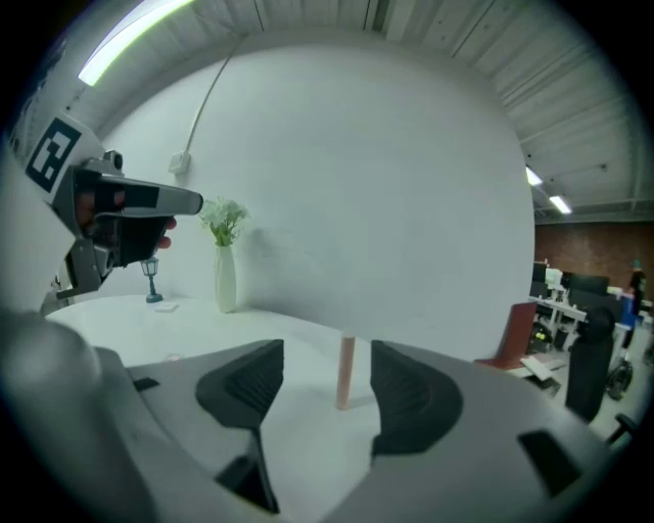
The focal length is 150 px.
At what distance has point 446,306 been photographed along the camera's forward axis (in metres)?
0.52

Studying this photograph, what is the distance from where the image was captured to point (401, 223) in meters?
0.49

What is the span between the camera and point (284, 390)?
0.20 meters

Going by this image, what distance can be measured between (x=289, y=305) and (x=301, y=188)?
0.40m

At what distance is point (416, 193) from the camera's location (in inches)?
19.06

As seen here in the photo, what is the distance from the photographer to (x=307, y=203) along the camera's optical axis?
482 millimetres

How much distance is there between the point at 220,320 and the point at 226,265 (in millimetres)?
164

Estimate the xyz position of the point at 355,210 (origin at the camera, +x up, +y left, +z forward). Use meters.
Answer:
(0.176, -0.087, 0.486)

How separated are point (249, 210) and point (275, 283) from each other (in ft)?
0.87

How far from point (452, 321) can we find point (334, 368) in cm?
57.5

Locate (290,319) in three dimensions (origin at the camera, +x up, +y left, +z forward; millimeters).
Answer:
(-165, 114, 444)

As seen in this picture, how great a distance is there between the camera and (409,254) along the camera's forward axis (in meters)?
0.50

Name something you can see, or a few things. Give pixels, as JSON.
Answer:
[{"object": "makeup tube", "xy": [346, 373]}]

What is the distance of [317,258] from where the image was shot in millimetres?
496

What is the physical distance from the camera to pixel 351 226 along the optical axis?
0.49m
